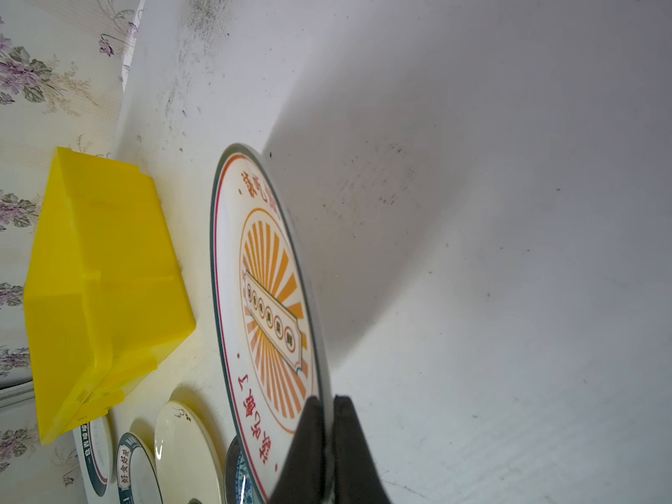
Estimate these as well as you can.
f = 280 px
**Question:** Find which of the orange sunburst plate at <266, 284> and the surface at <183, 405> lies farther from the camera.
A) the surface at <183, 405> B) the orange sunburst plate at <266, 284>
**Answer:** A

**Question:** Is distance camera to the surface at <500, 265> smaller than 30 cm?
A) Yes B) No
**Answer:** A

**Question:** I need to know if the surface at <341, 64> is closer than 8.5 cm to the camera.
A) Yes B) No
**Answer:** B

**Question:** Tell me the distance from the viewpoint to the surface at <218, 469>.
A) 110.6 cm B) 56.6 cm C) 28.9 cm D) 216.2 cm
**Answer:** C

**Question:** Find the depth of the surface at <233, 268>.
A) 5.0 cm B) 19.4 cm C) 38.4 cm D) 9.8 cm
**Answer:** B

